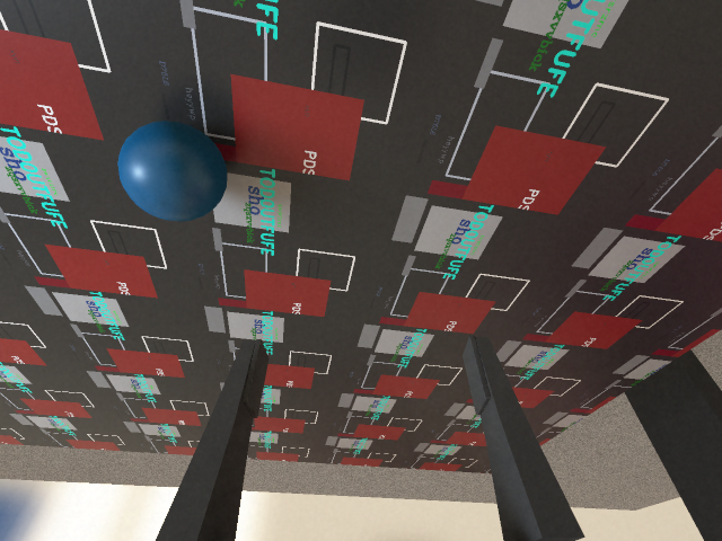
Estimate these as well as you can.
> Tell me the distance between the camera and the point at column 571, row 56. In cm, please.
22.6 centimetres
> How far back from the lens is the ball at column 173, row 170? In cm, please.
21.8 centimetres
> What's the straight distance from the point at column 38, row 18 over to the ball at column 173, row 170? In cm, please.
11.8 centimetres
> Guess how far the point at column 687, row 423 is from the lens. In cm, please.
102.5 centimetres
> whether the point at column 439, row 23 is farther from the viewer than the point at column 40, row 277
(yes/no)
no
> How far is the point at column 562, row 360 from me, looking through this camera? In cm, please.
48.7 centimetres
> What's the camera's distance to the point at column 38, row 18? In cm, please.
21.3 centimetres
